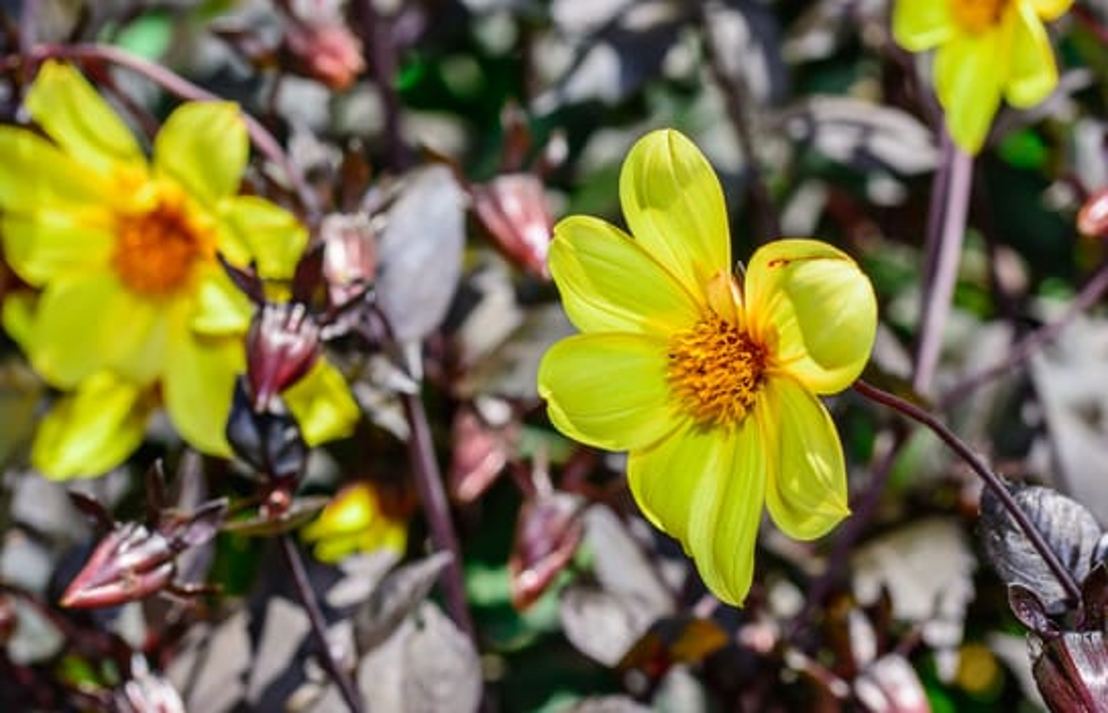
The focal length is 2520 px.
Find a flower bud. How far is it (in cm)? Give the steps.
Position in the image: (542, 544)
Edge pixels: (516, 608), (563, 494)
Size in the image = sqrt((563 - 516)^2 + (608 - 494)^2) = 123 px
Real size: about 2.8 cm
Distance = focal length * real size / size in the image = 2520 * 2.8 / 123 = 57.4 cm
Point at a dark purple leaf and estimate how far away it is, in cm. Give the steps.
Position in the image: (420, 253)
Edge pixels: (406, 341), (436, 166)
Size in the image = sqrt((436 - 406)^2 + (341 - 166)^2) = 178 px
Real size: about 4.0 cm
Distance = focal length * real size / size in the image = 2520 * 4.0 / 178 = 56.6 cm
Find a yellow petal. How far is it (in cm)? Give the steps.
Position in the image: (724, 506)
Edge pixels: (726, 430), (726, 601)
Size in the image = 601 - 430 = 171 px
Real size: about 3.2 cm
Distance = focal length * real size / size in the image = 2520 * 3.2 / 171 = 47.2 cm
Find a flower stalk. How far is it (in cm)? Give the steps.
Position in the image: (982, 475)
Edge pixels: (860, 379), (1080, 599)
Size in the image = sqrt((1080 - 860)^2 + (599 - 379)^2) = 311 px
Real size: about 5.5 cm
Distance = focal length * real size / size in the image = 2520 * 5.5 / 311 = 44.6 cm
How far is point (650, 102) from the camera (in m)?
0.686
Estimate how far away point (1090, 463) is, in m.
0.624
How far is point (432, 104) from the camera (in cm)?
71.7
